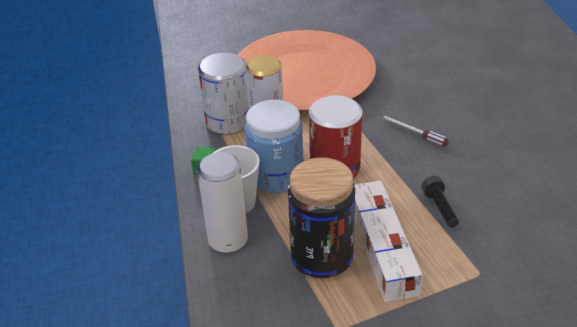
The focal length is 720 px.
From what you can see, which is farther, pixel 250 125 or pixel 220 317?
pixel 250 125

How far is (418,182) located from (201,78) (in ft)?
1.17

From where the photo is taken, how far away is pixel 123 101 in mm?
2700

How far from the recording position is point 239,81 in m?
1.08

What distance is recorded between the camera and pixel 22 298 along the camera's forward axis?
2.00 metres

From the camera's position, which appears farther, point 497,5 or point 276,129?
point 497,5

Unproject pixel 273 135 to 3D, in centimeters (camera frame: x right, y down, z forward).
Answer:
(-2.0, -3.7, 95.9)

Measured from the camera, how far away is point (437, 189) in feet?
3.25

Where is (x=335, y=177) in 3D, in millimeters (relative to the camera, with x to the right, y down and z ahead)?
(55, 16, 840)

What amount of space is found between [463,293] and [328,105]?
31.2 centimetres

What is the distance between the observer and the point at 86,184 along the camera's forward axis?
7.709 ft

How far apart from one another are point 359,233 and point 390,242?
0.07m

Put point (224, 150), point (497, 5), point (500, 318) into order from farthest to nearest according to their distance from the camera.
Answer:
point (497, 5), point (224, 150), point (500, 318)

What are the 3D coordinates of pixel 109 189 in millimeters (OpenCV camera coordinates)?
(-579, 85, 2328)

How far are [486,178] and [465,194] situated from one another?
0.160 feet

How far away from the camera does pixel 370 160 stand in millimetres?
1076

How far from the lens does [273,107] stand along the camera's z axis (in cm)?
99.3

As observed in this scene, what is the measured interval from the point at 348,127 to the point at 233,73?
20.9cm

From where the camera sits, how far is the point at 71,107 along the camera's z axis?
268.6 cm

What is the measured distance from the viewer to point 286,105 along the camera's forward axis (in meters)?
1.00

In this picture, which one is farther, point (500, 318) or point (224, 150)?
point (224, 150)

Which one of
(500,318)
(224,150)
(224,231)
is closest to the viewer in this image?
(500,318)

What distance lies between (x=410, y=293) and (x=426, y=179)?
0.19 metres
